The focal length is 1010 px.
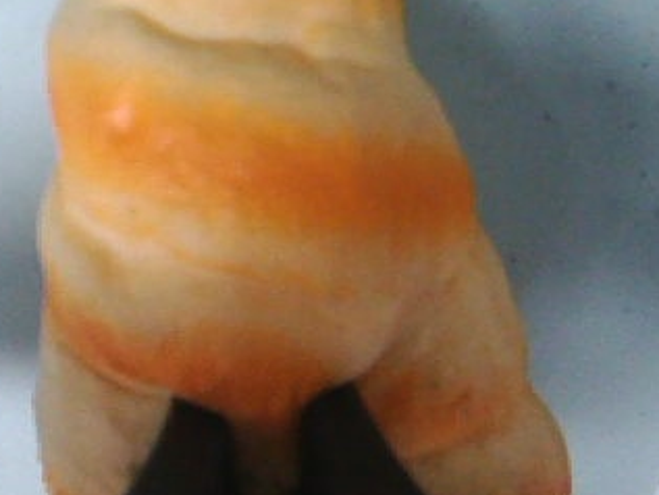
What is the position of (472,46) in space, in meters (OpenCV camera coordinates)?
(0.021, -0.029, 0.146)

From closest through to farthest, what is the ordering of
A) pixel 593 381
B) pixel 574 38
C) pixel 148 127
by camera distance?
pixel 148 127
pixel 574 38
pixel 593 381

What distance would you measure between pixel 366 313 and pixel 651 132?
0.067 m

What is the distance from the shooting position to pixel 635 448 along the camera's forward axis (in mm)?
174

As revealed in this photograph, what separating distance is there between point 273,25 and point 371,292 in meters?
0.031

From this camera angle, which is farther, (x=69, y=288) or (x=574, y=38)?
(x=574, y=38)

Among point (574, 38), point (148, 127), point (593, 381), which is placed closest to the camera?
point (148, 127)

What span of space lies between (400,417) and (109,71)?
0.050m

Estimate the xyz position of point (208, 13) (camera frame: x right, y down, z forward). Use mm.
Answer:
(-13, -25, 107)

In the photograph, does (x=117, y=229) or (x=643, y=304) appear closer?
(x=117, y=229)

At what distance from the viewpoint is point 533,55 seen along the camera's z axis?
14.8 centimetres

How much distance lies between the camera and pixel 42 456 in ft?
0.393

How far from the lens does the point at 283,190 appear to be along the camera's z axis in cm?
10.5

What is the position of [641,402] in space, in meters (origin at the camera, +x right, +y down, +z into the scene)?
(0.051, 0.025, 0.172)

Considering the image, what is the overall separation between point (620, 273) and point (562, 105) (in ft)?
0.098

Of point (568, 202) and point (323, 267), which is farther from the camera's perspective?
point (568, 202)

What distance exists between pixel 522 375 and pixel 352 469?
0.042 m

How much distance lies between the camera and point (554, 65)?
0.149 meters

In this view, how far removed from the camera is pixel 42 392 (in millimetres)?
121

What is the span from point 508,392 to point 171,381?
0.140ft

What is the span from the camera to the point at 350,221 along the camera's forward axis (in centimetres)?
10.8

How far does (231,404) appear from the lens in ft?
0.351

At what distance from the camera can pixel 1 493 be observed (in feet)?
0.509
